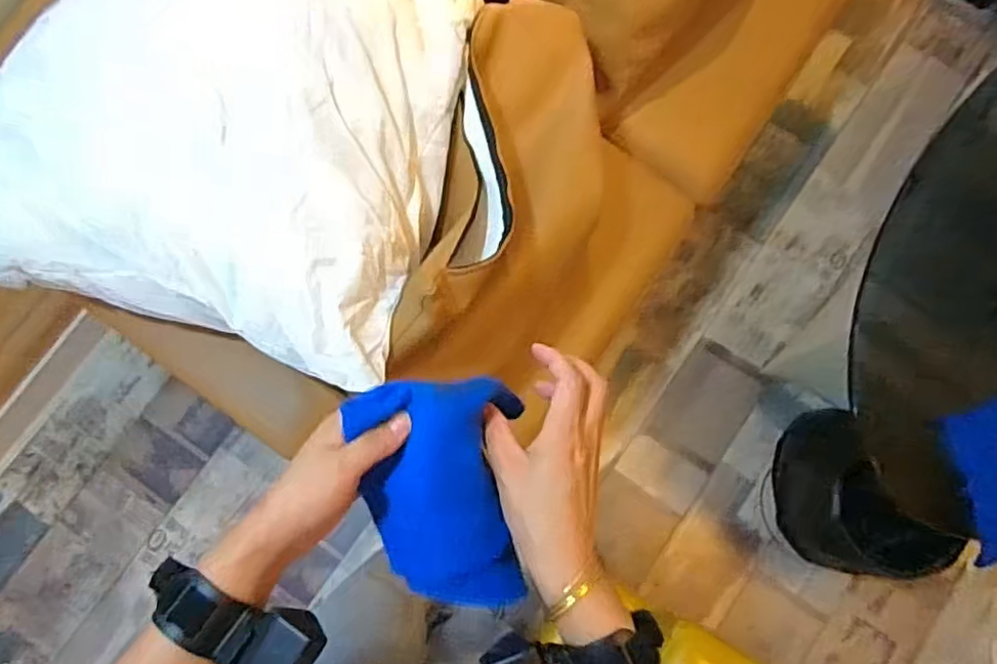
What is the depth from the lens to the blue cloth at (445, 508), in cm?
41.4
